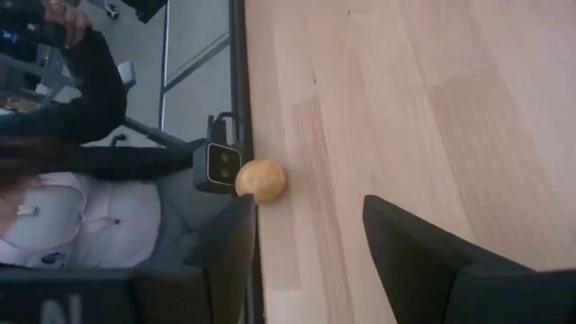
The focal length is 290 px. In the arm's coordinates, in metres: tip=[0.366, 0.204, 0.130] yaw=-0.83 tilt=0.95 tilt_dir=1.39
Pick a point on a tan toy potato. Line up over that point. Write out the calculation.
Tan toy potato: pixel (261, 178)
Going straight down, the gripper lands at: (426, 237)
Error right in the picture ≈ -0.128 m
Error up in the picture ≈ 0.059 m
Picture right, in the arm's axes = (cos(yaw), sin(yaw)) = (cos(-0.83), sin(-0.83)) = (0.675, -0.738)
Picture up, in the arm's axes = (-sin(yaw), cos(yaw)) = (0.738, 0.675)
Move = error right · picture right + error up · picture up = -0.128 · (0.675, -0.738) + 0.059 · (0.738, 0.675) = (-0.043, 0.134) m
New position = tip + move = (0.366, 0.204) + (-0.043, 0.134) = (0.323, 0.338) m
Length of the move = √((-0.043)² + 0.134²) = 0.141 m
Lined up already (within 0.02 m)? 0.141 ≥ 0.02, so no
